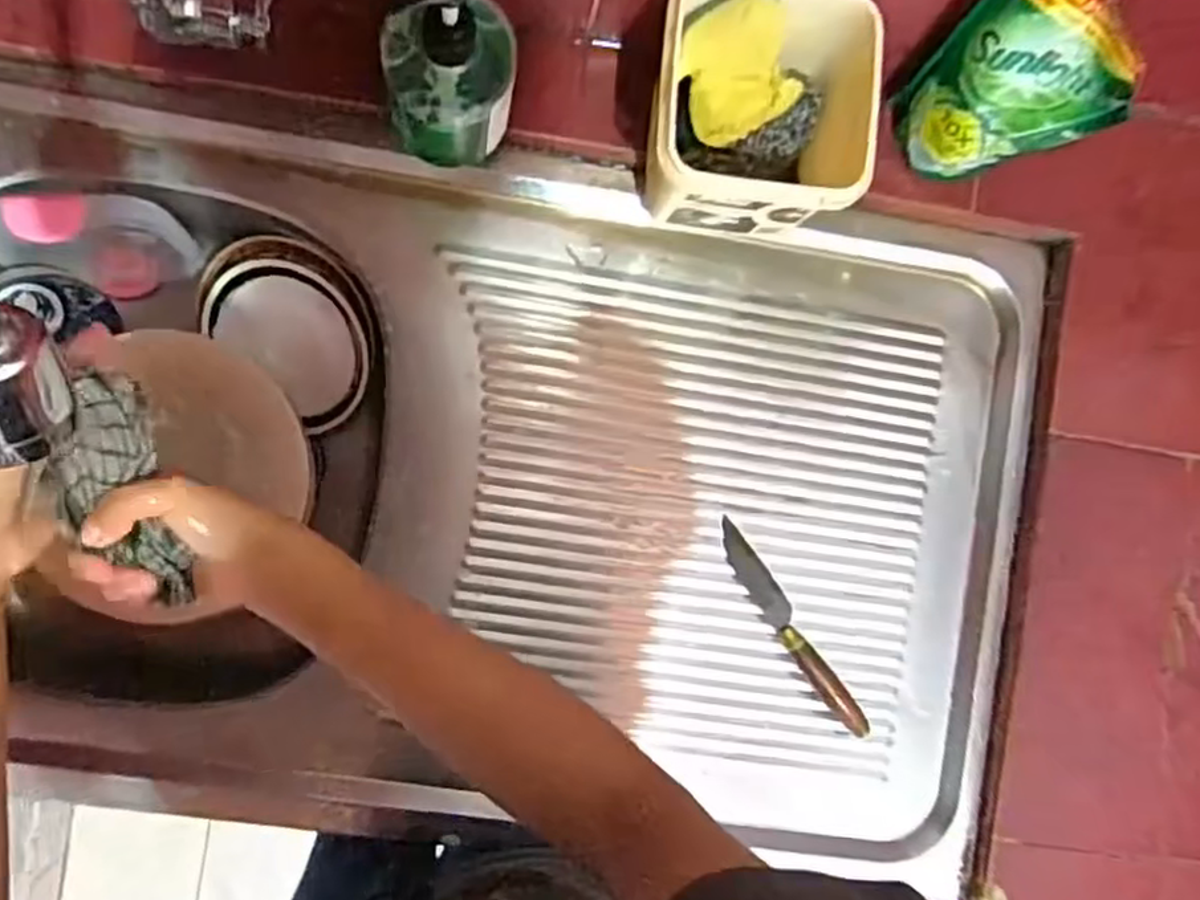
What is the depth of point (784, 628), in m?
0.62
